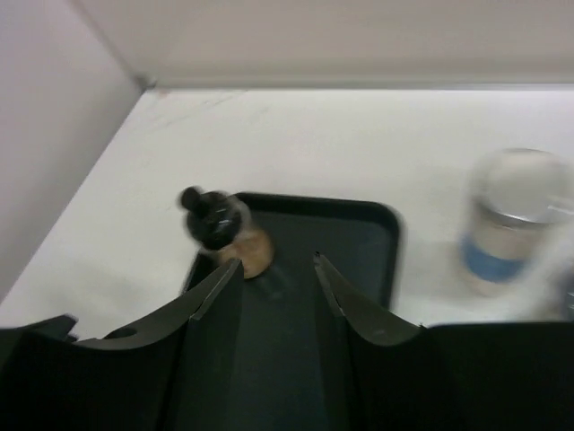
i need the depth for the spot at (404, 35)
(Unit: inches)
18.0 in
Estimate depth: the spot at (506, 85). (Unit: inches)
17.8 in
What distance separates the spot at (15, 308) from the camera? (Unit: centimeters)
52.4 cm
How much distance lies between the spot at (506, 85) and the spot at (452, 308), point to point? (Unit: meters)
0.307 m
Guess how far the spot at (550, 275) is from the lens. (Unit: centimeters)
32.9 cm
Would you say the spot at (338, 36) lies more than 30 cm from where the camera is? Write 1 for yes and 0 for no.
1
